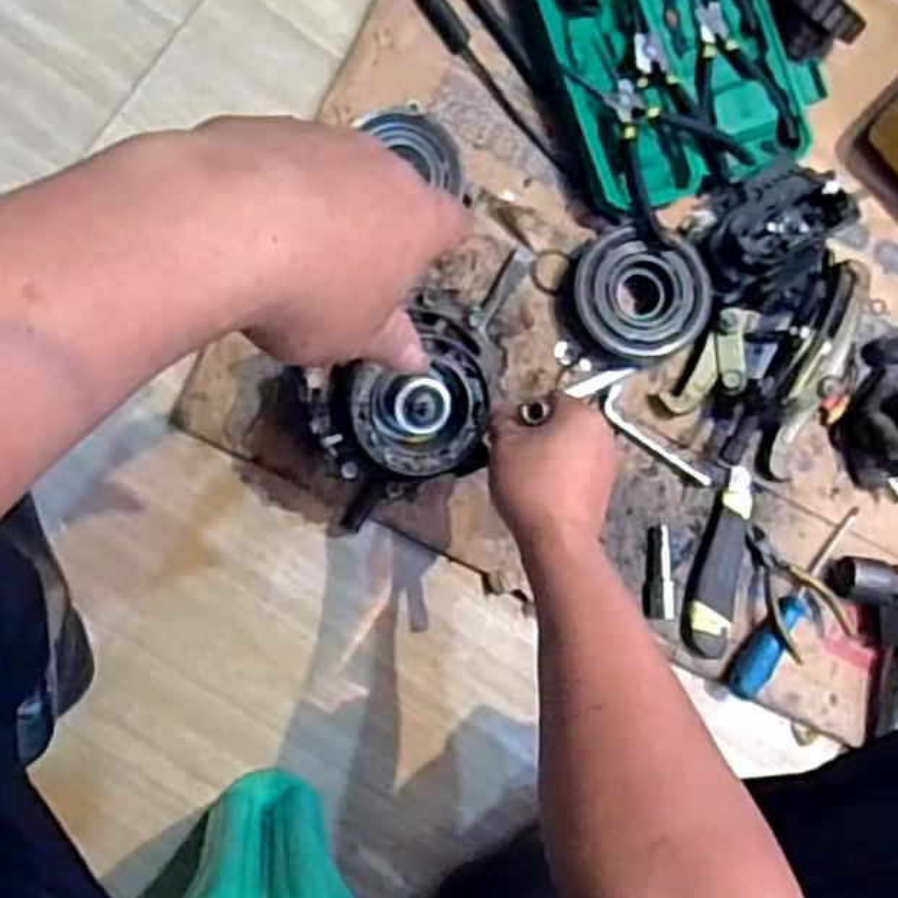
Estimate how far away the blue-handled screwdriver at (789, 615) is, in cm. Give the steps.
Edge pixels: (858, 509), (730, 694)
Physical size parallel to the image plane ≈ 18.8 cm
Size in the image = sqrt((858 - 730)^2 + (694 - 509)^2) = 225 px
Focal length ≈ 930 px
Depth = focal length * physical size / size in the image = 930 * 18.8 / 225 = 77.7 cm
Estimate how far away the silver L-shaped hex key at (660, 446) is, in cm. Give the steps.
Edge pixels: (608, 389), (706, 489)
Physical size parallel to the image plane ≈ 11.5 cm
Size in the image = sqrt((706 - 608)^2 + (489 - 389)^2) = 140 px
Depth = focal length * physical size / size in the image = 930 * 11.5 / 140 = 76.4 cm
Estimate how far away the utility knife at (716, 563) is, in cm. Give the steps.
Edge pixels: (744, 466), (699, 659)
Physical size parallel to the image plane ≈ 16.3 cm
Size in the image = sqrt((744 - 699)^2 + (659 - 466)^2) = 198 px
Depth = focal length * physical size / size in the image = 930 * 16.3 / 198 = 76.6 cm
